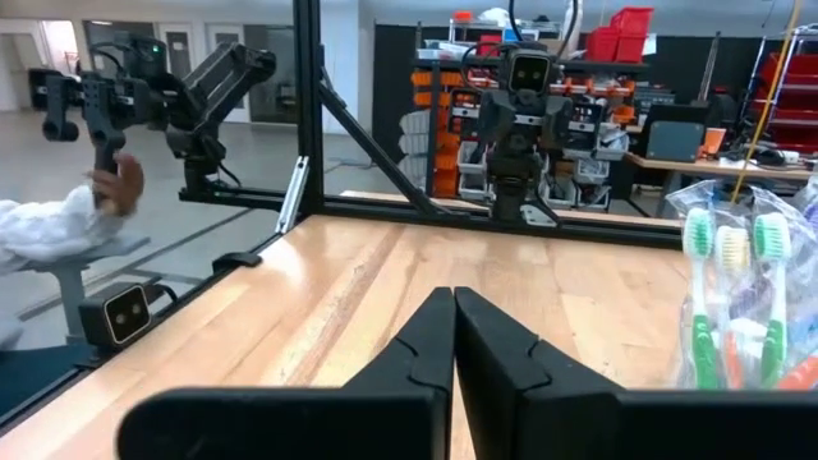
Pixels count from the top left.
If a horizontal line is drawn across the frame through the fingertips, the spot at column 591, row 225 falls above it.
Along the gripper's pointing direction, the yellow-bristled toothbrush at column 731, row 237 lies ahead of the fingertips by 13.5 cm.
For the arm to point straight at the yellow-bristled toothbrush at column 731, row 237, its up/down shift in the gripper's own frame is 3.3 cm down.
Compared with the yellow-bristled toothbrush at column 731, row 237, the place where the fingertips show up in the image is lower.
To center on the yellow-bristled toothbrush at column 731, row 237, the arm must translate right.
